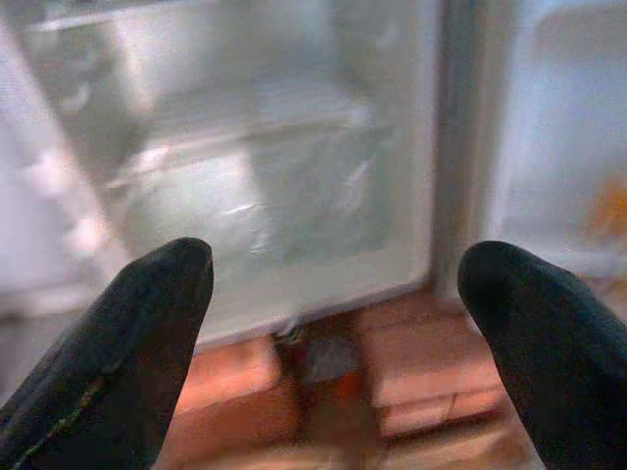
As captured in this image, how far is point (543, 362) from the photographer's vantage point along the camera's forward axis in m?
0.071

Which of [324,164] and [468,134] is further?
[324,164]

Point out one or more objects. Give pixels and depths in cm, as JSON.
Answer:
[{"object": "reddish bricks", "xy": [411, 361], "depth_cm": 55.2}]

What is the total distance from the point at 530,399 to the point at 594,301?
0.88 inches

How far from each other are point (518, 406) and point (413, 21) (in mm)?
382

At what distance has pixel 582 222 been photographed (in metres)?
0.404

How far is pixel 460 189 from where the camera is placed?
39.9 cm

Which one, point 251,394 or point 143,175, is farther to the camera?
point 251,394

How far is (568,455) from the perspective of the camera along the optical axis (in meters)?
0.066

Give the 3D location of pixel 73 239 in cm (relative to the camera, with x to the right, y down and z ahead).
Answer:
(-25.9, 0.3, 43.1)

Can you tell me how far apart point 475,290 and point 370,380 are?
502 mm

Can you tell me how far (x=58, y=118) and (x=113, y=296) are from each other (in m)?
0.363

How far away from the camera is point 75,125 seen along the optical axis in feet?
1.305

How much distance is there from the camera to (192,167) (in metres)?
0.527

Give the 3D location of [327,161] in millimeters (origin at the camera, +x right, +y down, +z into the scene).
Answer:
(18, -106, 569)

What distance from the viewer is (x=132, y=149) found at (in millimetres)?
504

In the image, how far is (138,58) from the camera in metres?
0.538
